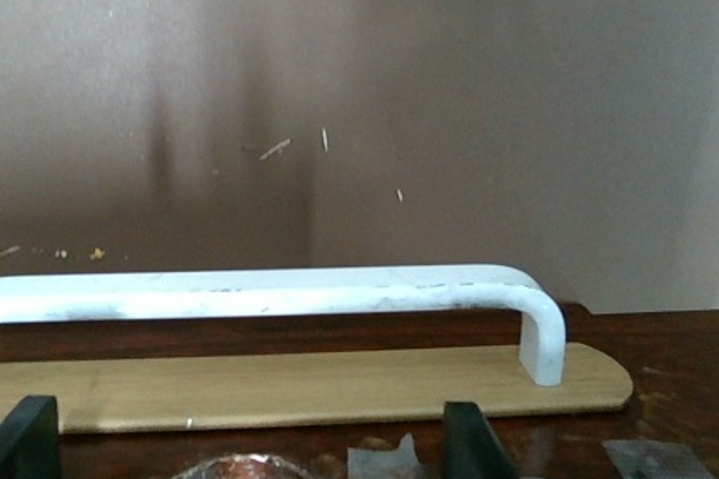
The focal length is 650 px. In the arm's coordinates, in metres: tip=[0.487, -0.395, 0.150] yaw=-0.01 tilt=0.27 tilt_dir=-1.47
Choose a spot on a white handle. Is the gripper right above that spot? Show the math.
White handle: pixel (234, 307)
Spot straight below the gripper: (257, 187)
Error right in the image ~ -0.003 m
Error up in the image ~ 0.021 m, ignoring height (the point only appears below the landing spot because of the viewpoint)
Image right, in the arm's axes = (cos(yaw), sin(yaw)) = (cos(-0.01), sin(-0.01)) = (1.000, -0.010)
Image up, in the arm's axes = (-sin(yaw), cos(yaw)) = (0.010, 1.000)
Move = error right * image right + error up * image up = -0.003 * (1.000, -0.010) + 0.021 * (0.010, 1.000) = (-0.003, 0.021) m
Goal = tip + move = (0.487, -0.395) + (-0.003, 0.021) = (0.484, -0.374) m
Length of the move = sqrt((-0.003)**2 + 0.021**2) = 0.021 m
Lined up (within 0.02 m)? 0.021 >= 0.02, so no
